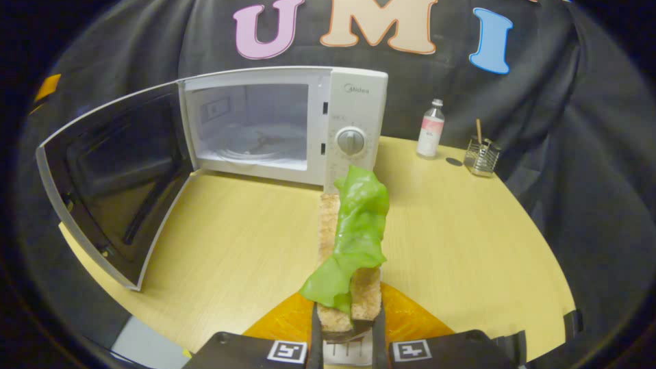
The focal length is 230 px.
Of the spot at column 431, row 307 and the sandwich at column 348, row 263, which has the smaller depth? Answer: The sandwich at column 348, row 263
Of the spot at column 334, row 336 and the bottle at column 431, row 129, which has the smaller depth? Answer: The spot at column 334, row 336
Of the spot at column 318, row 49 and the spot at column 350, row 255, which has the smaller depth? Answer: The spot at column 350, row 255
Of the spot at column 319, row 55 and the spot at column 450, row 259, which has the smaller depth? Answer: The spot at column 450, row 259
what depth is the spot at column 328, row 49 at Answer: 0.543 metres
